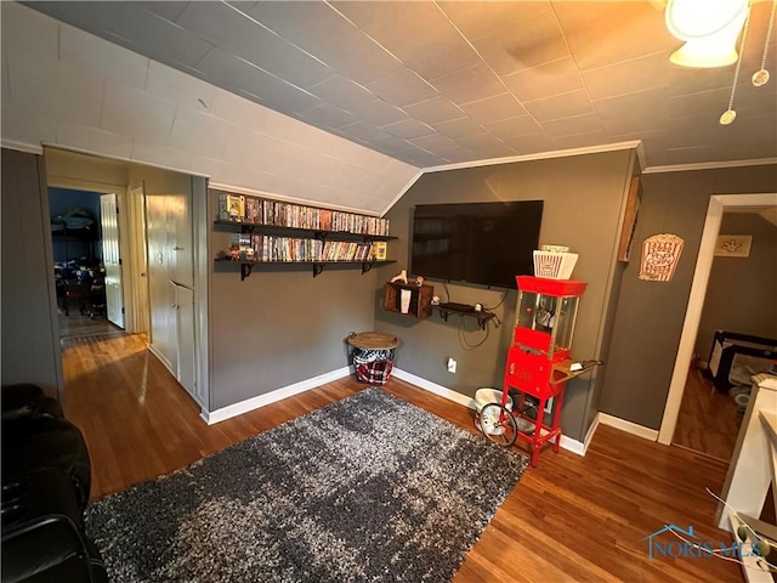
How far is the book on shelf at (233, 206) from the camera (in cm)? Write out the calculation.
Edge pixels: (232, 193), (232, 221)
Actual size: about 20.5 cm
Size in the image = 221 - 193 = 28 px
Focal length: about 310 px
Distance from the camera = focal length * actual size / size in the image = 310 * 20.5 / 28 = 227.0 cm
